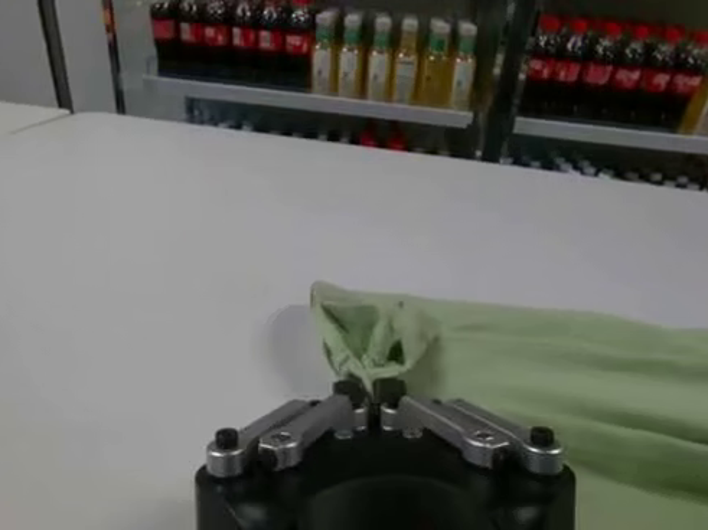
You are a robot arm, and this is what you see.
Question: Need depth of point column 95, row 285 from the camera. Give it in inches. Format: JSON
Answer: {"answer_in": 11.7}

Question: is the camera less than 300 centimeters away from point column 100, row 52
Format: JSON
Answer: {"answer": true}

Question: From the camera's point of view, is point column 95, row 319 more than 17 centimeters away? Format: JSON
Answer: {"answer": true}

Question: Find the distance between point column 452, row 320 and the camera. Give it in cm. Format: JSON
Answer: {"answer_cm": 30.4}

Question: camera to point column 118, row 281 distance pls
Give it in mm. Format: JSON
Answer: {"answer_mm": 302}

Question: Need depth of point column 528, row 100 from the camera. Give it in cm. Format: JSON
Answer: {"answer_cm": 125.4}

